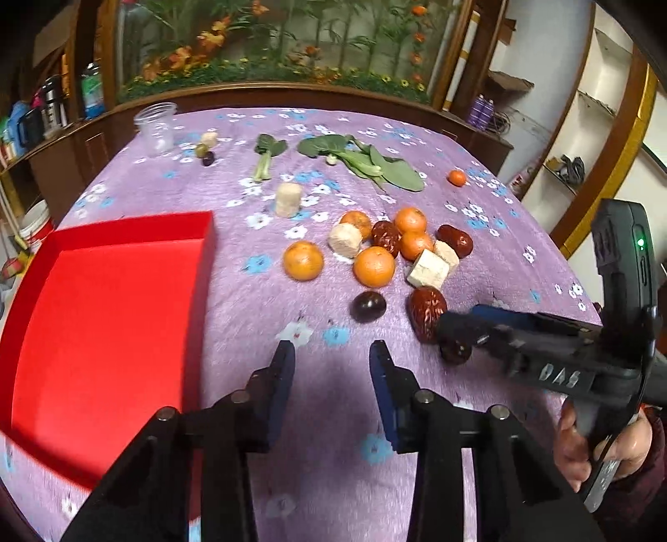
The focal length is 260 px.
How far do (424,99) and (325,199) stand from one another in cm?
138.2

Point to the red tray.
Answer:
(100,308)

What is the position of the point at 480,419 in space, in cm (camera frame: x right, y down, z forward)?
(4.8, 4.5, 6.4)

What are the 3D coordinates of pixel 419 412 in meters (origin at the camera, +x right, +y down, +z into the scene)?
(0.028, 0.042, 0.070)

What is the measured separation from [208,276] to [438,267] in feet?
0.644

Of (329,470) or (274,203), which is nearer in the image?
(329,470)

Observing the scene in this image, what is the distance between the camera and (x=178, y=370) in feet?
0.484

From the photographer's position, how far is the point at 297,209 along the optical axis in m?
0.265

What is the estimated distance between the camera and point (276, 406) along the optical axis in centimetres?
8.1

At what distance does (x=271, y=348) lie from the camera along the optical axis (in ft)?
0.573

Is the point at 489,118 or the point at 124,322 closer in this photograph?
the point at 124,322

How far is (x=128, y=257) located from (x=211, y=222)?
10.2cm

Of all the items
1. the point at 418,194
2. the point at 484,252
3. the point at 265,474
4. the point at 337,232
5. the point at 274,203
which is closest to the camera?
the point at 265,474

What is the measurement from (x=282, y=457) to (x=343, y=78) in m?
1.444

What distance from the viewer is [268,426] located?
0.228 feet

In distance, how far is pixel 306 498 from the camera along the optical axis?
0.369 ft

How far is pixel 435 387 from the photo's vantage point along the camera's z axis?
0.173 metres

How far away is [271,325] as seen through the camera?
0.186 m
